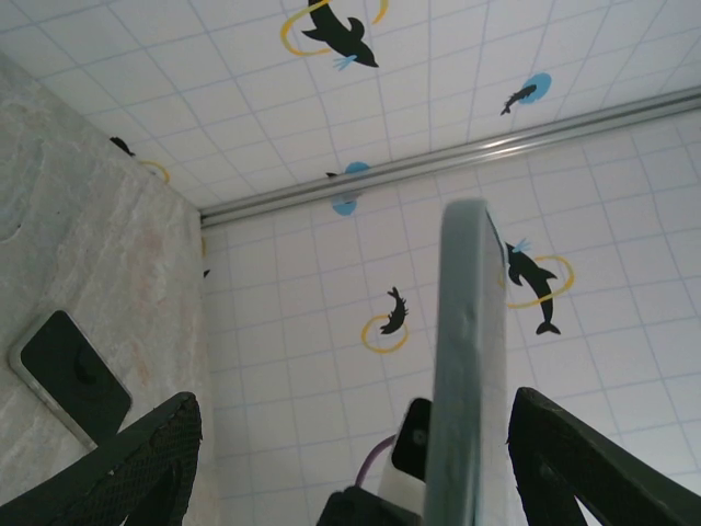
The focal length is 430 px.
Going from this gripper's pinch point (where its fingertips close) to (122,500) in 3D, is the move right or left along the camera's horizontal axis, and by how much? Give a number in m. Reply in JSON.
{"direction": "left", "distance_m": 0.036}

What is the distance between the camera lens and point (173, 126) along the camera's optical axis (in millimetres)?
609

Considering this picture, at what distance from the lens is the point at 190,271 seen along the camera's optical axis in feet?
2.347

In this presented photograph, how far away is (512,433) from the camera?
3.72 inches

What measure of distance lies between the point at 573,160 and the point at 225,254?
674 millimetres

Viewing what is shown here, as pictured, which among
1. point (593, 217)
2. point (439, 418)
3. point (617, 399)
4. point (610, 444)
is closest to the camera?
point (610, 444)

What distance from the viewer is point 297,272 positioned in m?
0.806

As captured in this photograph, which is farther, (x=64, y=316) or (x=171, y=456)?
(x=64, y=316)

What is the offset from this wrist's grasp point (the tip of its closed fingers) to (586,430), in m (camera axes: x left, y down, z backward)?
(-0.039, -0.005, 0.024)

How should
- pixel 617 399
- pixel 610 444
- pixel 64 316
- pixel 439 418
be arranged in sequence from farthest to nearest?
1. pixel 617 399
2. pixel 64 316
3. pixel 439 418
4. pixel 610 444

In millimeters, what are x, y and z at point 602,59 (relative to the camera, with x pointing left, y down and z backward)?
(-378, -306, -632)

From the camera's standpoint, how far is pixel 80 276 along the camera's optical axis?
467mm

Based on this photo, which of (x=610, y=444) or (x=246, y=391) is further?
(x=246, y=391)

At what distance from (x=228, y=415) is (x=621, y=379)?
65.1 cm

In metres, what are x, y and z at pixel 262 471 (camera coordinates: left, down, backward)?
(0.146, 0.347, -0.717)

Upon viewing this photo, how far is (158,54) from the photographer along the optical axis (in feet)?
1.609

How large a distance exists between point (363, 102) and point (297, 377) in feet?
1.528

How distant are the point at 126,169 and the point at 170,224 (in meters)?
0.113

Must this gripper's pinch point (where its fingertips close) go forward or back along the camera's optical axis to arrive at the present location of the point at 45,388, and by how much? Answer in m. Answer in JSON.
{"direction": "forward", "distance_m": 0.285}

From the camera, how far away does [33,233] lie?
1.371 ft

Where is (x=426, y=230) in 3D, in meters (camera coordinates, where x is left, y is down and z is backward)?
(-0.141, -0.063, -0.785)

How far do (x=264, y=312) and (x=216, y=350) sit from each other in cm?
11.2

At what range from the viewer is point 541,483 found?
82mm

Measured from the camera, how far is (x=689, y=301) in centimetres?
67.8

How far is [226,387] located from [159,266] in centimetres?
26.6

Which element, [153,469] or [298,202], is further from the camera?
[298,202]

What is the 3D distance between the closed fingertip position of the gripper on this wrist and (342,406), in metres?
0.664
